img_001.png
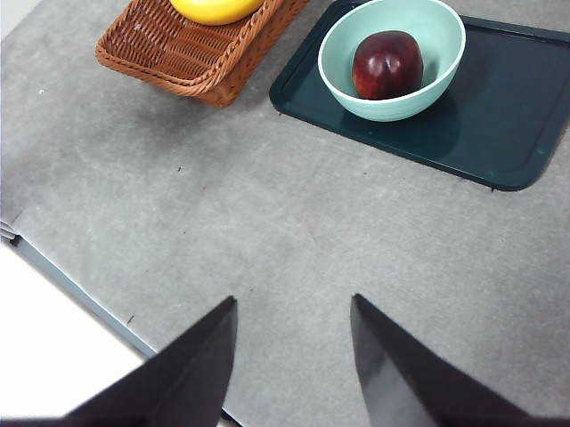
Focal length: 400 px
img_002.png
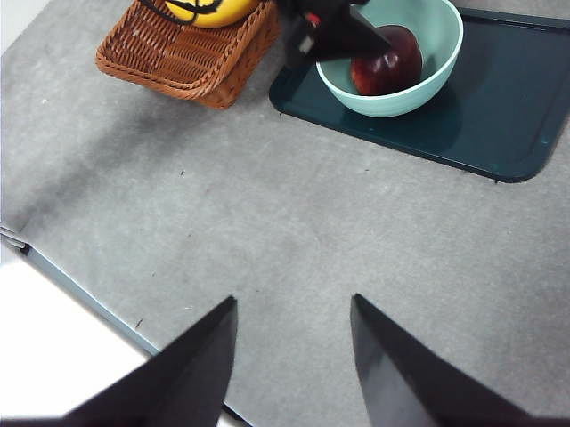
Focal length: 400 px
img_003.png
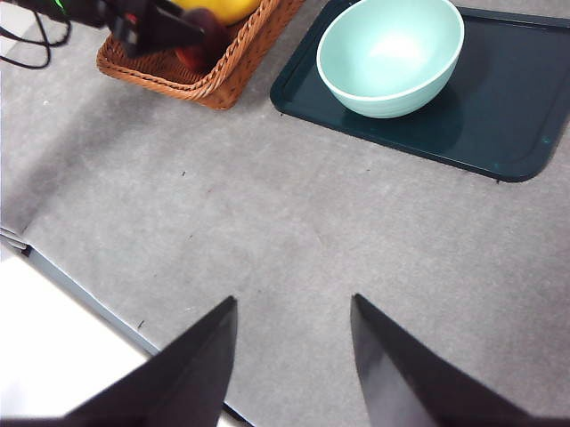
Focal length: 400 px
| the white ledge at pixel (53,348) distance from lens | 39.3 centimeters. |
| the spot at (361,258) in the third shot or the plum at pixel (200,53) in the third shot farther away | The plum at pixel (200,53) in the third shot. |
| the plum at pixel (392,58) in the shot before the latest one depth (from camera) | 32.6 centimeters. |
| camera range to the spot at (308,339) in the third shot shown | 31.5 centimeters. |
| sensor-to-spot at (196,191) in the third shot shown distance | 41.5 centimeters. |
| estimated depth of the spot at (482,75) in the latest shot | 35.8 centimeters. |
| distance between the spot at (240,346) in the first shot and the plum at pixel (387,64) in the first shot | 26.0 centimeters. |
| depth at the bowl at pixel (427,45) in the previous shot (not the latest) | 36.1 centimeters. |
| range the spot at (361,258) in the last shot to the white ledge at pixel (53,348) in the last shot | 31.0 centimeters. |
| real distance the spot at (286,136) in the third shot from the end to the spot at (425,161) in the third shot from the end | 13.9 centimeters. |
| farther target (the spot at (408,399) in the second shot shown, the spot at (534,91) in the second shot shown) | The spot at (534,91) in the second shot shown. |
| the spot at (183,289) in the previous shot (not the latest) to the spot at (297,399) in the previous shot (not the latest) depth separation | 7.1 centimeters. |
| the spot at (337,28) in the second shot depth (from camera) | 30.9 centimeters. |
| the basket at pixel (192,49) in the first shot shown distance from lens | 49.3 centimeters. |
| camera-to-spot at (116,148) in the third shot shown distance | 48.5 centimeters. |
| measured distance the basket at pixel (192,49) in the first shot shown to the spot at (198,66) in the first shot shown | 3.2 centimeters. |
